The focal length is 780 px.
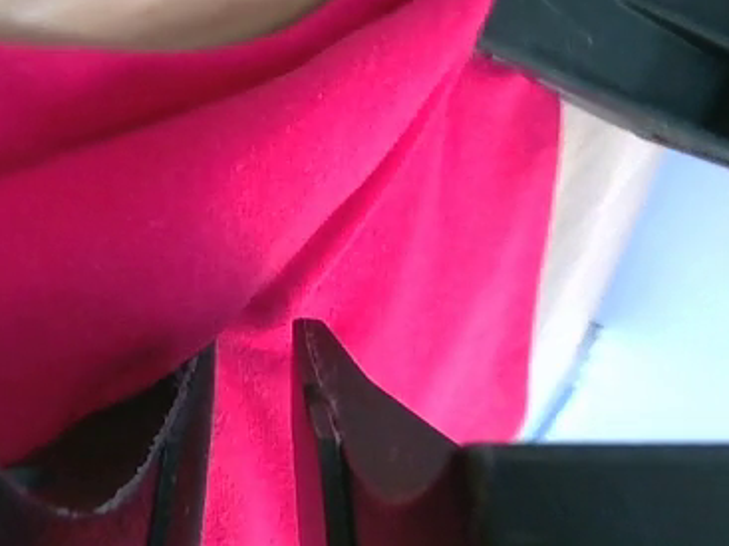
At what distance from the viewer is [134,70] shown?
0.10 meters

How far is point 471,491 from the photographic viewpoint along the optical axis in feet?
0.12

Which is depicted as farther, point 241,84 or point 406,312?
point 406,312

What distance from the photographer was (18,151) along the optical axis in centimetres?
9.3

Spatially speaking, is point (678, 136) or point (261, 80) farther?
point (678, 136)

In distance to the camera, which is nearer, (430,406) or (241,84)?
(241,84)

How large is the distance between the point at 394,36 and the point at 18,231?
0.266ft

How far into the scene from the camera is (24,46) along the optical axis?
0.294 ft

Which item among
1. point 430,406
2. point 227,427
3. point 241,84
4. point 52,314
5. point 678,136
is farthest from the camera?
point 430,406

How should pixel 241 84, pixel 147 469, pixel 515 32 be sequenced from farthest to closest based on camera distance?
pixel 515 32, pixel 241 84, pixel 147 469

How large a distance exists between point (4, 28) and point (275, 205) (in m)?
0.05

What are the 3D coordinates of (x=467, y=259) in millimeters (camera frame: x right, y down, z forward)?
(28, -4, 223)

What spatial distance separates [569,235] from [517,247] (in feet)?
0.71

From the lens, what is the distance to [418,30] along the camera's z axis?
149mm

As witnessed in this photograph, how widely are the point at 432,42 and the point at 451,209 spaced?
0.201 feet

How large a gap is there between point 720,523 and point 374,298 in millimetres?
151

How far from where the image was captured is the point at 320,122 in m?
0.13

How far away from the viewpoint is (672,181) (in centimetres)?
67.9

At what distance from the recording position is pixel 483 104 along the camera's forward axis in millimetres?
197

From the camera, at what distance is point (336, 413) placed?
0.309ft

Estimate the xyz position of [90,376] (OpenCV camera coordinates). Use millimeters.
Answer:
(-40, 15, 110)

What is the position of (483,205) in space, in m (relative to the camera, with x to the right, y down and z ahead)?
(0.032, -0.019, 0.218)

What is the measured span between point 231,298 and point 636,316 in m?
0.71
